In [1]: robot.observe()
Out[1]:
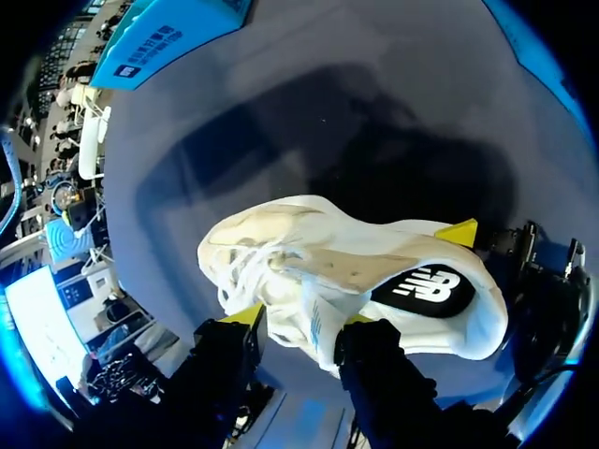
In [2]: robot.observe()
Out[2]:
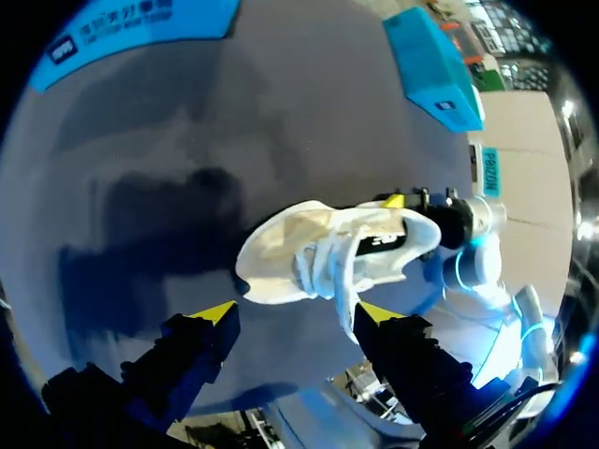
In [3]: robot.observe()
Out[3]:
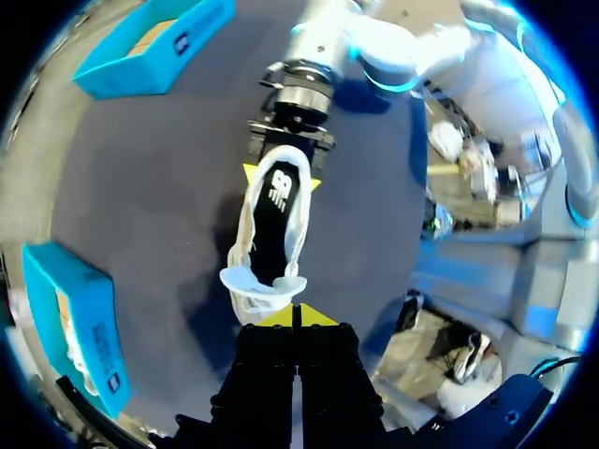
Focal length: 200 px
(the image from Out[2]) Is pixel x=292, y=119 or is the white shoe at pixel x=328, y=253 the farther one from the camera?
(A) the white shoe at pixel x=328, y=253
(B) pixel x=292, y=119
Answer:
(B) pixel x=292, y=119
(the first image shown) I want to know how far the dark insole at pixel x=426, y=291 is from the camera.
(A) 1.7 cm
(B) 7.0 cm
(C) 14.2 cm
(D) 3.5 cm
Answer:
(C) 14.2 cm
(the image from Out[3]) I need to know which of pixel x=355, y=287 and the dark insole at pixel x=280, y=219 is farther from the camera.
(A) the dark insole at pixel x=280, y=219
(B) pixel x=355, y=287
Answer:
(B) pixel x=355, y=287
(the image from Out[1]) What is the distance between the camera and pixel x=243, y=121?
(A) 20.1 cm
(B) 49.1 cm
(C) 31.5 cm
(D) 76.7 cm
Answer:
(A) 20.1 cm
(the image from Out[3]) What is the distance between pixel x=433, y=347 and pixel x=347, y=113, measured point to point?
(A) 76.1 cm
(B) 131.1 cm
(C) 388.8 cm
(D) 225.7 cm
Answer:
(D) 225.7 cm
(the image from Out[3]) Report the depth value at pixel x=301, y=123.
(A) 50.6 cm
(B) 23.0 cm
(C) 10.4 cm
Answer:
(B) 23.0 cm
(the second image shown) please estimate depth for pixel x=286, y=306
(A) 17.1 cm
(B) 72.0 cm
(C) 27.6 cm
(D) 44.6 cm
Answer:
(C) 27.6 cm
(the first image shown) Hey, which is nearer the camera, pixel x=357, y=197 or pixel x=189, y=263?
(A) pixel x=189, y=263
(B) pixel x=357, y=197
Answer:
(B) pixel x=357, y=197
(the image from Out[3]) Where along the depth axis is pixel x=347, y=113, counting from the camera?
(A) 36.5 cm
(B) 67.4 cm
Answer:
(A) 36.5 cm
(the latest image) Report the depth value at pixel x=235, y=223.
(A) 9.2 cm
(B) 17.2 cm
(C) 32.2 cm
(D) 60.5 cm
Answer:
(C) 32.2 cm
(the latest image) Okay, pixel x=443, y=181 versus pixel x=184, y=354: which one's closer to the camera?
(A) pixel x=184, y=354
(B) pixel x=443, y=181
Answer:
(A) pixel x=184, y=354
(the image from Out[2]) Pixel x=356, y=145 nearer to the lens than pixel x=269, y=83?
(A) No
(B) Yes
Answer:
(A) No
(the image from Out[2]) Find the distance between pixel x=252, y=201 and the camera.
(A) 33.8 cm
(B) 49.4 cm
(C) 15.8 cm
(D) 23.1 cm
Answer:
(D) 23.1 cm
